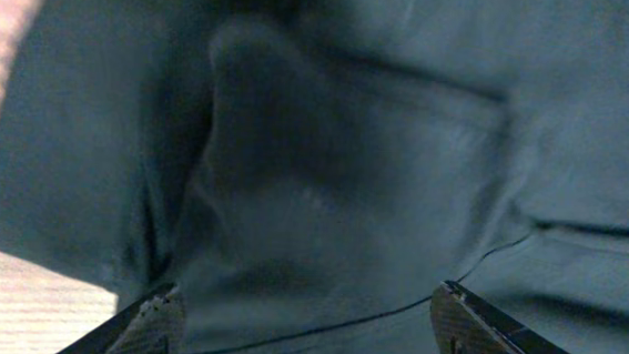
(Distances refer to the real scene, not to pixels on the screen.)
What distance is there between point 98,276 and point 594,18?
291 millimetres

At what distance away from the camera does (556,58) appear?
0.646ft

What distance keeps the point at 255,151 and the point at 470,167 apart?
0.112 m

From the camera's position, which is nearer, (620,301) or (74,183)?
(74,183)

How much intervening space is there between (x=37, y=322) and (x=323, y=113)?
6.38 inches

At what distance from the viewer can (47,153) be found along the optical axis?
0.522 ft

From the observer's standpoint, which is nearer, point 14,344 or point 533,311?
point 14,344

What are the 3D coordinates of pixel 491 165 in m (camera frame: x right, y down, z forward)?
(0.094, -0.006, 0.191)

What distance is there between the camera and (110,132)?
0.163 meters

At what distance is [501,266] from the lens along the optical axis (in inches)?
7.54

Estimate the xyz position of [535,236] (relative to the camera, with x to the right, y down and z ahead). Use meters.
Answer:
(0.119, 0.032, 0.195)

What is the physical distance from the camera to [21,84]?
15.7 cm

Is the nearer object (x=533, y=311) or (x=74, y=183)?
(x=74, y=183)

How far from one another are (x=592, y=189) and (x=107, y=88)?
25.7cm

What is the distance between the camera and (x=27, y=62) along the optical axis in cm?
15.8

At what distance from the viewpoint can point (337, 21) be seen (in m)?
0.179

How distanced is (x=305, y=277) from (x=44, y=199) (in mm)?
125

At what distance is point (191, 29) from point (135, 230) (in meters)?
0.097

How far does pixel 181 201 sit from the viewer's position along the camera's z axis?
0.549 feet

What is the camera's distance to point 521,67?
19.4cm

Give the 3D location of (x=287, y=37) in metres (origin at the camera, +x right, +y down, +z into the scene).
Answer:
(-0.013, -0.068, 0.175)
